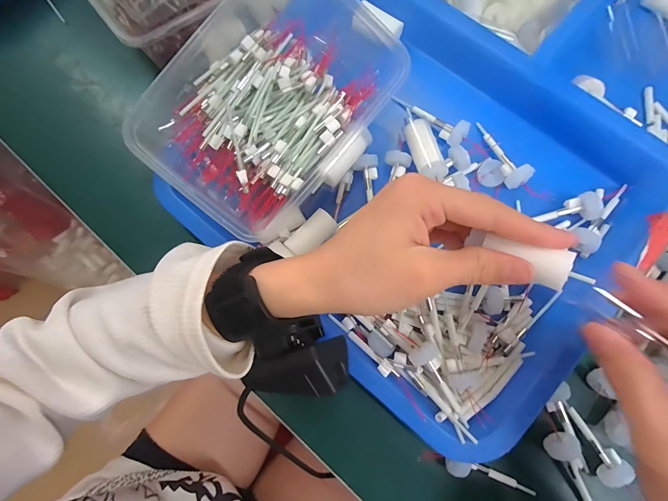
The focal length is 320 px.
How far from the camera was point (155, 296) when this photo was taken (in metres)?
0.189

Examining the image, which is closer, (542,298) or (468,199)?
(468,199)

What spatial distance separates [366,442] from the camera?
262mm

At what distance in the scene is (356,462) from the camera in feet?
0.871

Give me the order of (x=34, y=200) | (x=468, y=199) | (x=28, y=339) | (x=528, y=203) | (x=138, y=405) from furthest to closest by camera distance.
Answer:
1. (x=34, y=200)
2. (x=138, y=405)
3. (x=528, y=203)
4. (x=28, y=339)
5. (x=468, y=199)

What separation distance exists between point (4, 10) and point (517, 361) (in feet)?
2.075

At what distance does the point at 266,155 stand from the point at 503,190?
187 millimetres

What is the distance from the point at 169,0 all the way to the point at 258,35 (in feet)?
0.346

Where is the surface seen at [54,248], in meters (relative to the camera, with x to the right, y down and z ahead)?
(-0.710, -0.006, 0.813)

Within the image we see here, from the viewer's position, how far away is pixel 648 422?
138 millimetres

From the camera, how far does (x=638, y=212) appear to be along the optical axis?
23.5 centimetres

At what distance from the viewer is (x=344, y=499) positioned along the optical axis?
1.260 feet

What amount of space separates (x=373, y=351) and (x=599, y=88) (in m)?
0.252

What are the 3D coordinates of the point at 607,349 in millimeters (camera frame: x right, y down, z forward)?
(130, 47, 153)

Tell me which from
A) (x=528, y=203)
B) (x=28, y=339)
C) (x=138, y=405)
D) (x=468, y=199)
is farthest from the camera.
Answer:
(x=138, y=405)

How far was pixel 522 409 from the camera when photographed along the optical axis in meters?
0.208

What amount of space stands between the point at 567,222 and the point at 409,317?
14.2cm

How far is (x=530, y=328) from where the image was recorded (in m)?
0.235

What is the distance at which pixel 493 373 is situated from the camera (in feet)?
0.744

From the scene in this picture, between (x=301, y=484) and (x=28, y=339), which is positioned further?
(x=301, y=484)

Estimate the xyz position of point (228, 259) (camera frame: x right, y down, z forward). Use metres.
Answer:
(-0.064, 0.005, 0.193)

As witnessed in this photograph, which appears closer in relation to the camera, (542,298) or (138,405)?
(542,298)

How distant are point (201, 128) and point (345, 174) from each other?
0.106 m
